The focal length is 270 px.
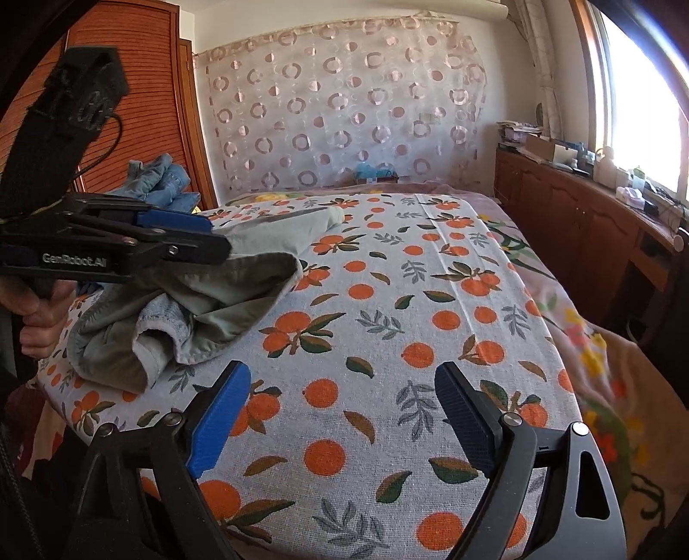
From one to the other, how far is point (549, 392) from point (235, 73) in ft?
8.273

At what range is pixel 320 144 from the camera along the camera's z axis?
1.873m

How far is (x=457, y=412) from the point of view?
3.33 inches

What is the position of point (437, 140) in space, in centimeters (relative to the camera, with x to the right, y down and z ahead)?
(71.2, -114.6, 168.3)

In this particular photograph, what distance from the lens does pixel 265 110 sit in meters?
1.718

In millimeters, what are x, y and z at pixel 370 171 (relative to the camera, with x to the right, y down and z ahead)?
(220, -923, 1882)

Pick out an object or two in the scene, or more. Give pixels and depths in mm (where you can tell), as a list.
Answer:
- pants [206,309]
- patterned curtain [336,112]: 1700 mm

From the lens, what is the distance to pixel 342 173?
1.992 meters

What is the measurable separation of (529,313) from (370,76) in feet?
6.845

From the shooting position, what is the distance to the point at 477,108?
4.761 ft

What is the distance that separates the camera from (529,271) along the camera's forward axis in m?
0.674

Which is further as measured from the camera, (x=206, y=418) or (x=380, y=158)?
(x=380, y=158)

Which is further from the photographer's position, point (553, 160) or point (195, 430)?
point (553, 160)

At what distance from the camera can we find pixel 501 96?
1335mm

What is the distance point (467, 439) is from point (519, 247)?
3.176 feet

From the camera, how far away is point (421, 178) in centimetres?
189.1

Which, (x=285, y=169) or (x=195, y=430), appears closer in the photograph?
(x=195, y=430)

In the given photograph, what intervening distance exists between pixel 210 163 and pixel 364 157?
1371 millimetres
